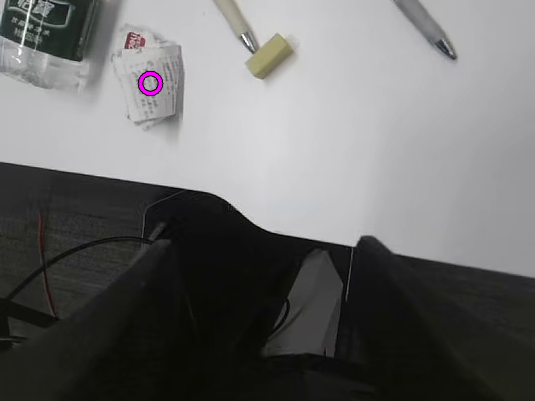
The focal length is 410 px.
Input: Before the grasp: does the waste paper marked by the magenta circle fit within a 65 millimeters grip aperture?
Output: Yes
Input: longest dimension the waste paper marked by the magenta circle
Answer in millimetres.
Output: close to 78 millimeters
